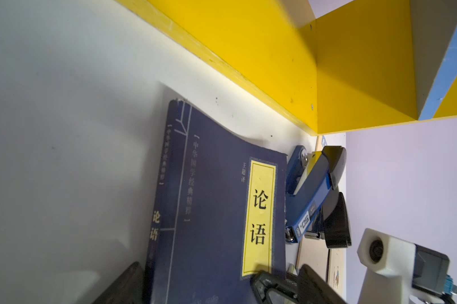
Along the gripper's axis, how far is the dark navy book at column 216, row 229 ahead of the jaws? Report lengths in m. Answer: 0.031 m
